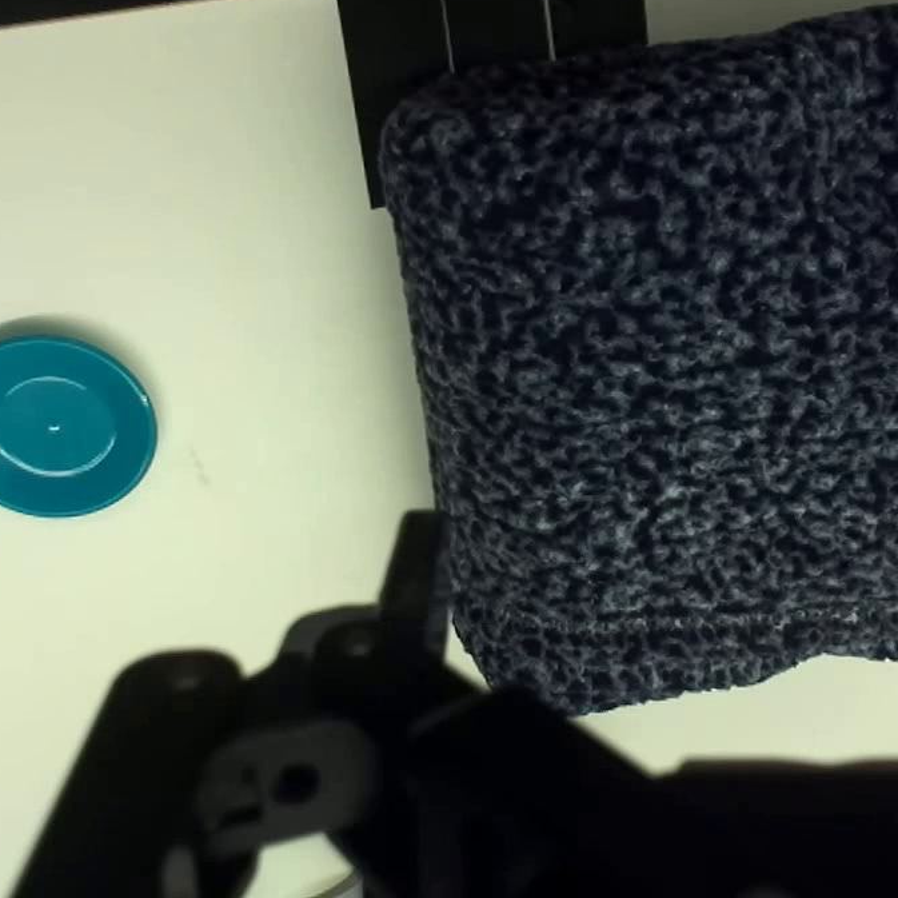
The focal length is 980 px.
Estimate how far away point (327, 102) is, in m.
0.47
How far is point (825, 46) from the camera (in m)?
0.41
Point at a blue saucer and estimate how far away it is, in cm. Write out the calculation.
Location: (48, 427)
Edge pixels: (47, 335), (47, 517)
Span in the image = 517 − 335 = 182 px
Real span ≈ 9.5 cm
Depth = focal length × real span ÷ span in the image = 980 × 9.5 ÷ 182 = 51.2 cm
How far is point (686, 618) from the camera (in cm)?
46.2
